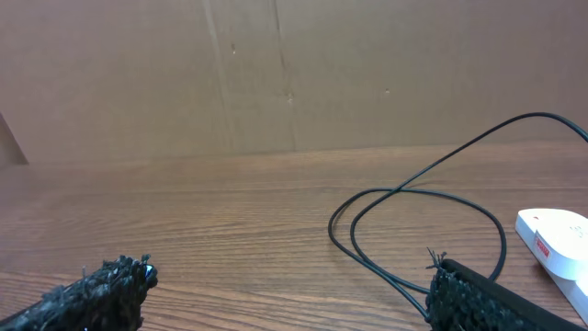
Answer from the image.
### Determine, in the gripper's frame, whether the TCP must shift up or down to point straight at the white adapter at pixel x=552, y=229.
down

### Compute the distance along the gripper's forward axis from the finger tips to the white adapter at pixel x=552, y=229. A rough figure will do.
0.15 m

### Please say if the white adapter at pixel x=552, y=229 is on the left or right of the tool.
right

